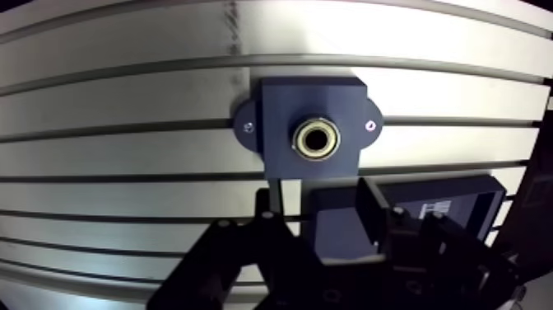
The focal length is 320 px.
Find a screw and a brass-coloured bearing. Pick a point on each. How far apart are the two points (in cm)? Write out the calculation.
Screw: at (248, 126), depth ≈ 23.9 cm
Brass-coloured bearing: at (315, 138), depth ≈ 22.4 cm
Difference in the image plane ≈ 4.9 cm
Depth difference = 23.9 - 22.4 = 1.5 cm
Straight-line distance = √(difference in the image plane² + depth difference²) = √(4.9² + 1.5²) = 5.1 cm
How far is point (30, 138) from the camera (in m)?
0.251
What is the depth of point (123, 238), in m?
0.309
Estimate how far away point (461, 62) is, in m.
0.221
